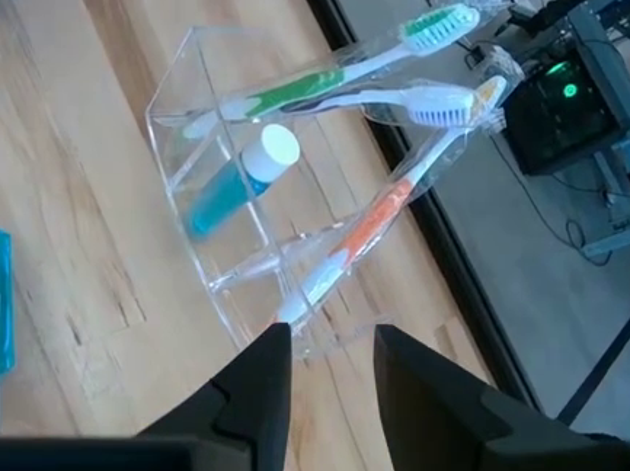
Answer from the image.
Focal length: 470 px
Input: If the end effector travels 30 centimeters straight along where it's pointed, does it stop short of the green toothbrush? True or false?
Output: false
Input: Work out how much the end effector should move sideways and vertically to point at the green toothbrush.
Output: right by 5.7 centimeters, up by 8.0 centimeters
